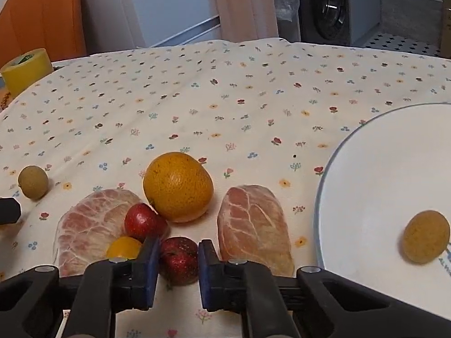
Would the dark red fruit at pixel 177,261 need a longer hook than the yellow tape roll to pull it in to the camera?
No
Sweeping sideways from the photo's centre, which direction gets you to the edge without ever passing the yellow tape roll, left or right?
Right
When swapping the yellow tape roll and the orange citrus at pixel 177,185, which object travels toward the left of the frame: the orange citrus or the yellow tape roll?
The orange citrus
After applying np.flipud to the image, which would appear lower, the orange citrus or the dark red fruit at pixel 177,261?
The orange citrus
